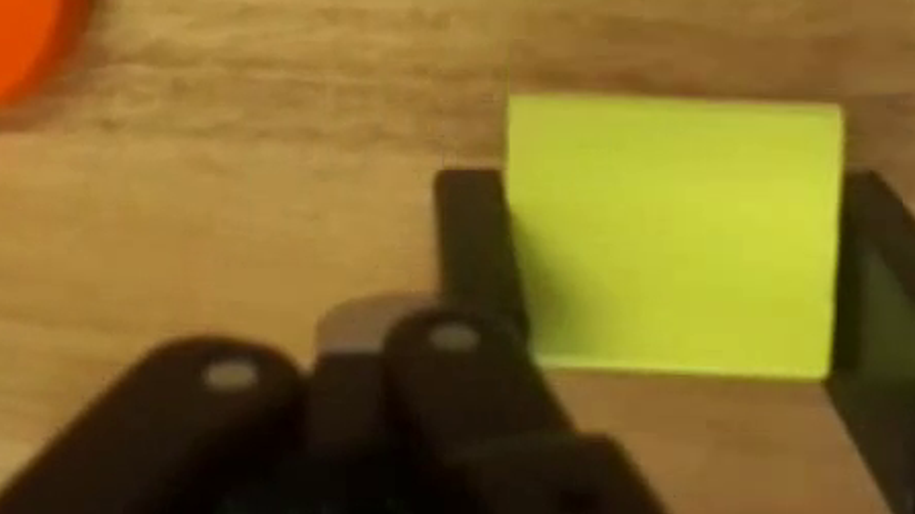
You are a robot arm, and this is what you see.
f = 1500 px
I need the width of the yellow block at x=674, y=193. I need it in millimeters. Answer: 33 millimeters
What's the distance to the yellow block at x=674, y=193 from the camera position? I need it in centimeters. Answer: 15.5 centimeters
